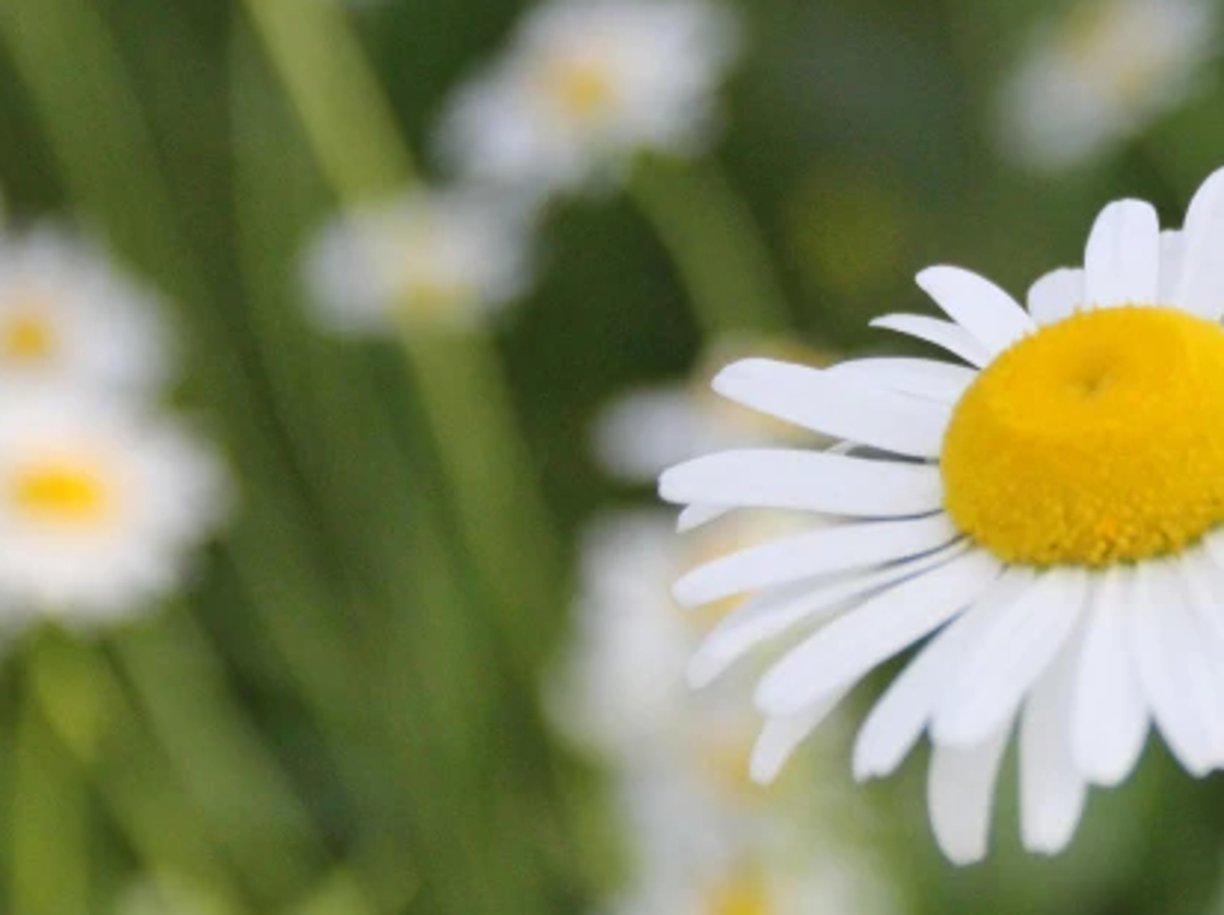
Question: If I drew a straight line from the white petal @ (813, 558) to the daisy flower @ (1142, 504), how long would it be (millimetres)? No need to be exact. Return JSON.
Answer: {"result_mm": 16}

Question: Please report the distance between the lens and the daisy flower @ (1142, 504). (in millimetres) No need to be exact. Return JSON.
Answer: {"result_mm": 177}

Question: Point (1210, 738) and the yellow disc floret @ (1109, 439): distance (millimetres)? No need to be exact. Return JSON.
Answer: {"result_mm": 19}

